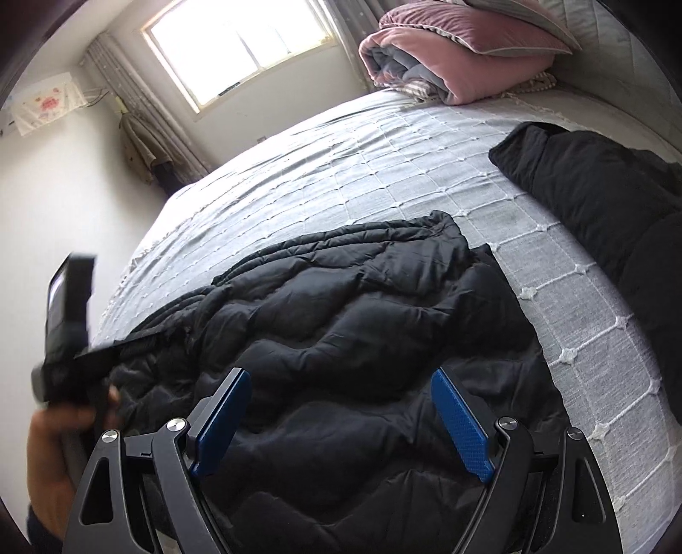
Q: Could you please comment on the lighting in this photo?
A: Bright daylight comes through the window, which looks overexposed, while the dark fabric in the foreground is still visible.
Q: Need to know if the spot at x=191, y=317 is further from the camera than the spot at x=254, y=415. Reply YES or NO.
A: YES
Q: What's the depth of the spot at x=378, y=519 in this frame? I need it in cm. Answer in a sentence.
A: The distance from the camera to the spot at x=378, y=519 is 9.3 centimeters.
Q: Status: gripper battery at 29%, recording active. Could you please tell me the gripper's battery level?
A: The gripper's battery level is 29%.
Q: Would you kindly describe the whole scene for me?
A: A black quilted garment lies spread out on a bed with a pale grey patterned cover, and another black item rests to the right. Pink bedding and pillows are piled at the far end, near a window with curtains. A gripper with blue pads is in the foreground, and a hand holding a black device is at the left.
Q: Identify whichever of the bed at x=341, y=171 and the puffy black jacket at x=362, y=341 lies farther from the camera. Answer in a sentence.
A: Of the two, the bed at x=341, y=171 and the puffy black jacket at x=362, y=341, the farther is the bed.
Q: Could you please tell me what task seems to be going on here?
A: Someone appears to be handling or folding a black quilted garment using hand-held grippers.
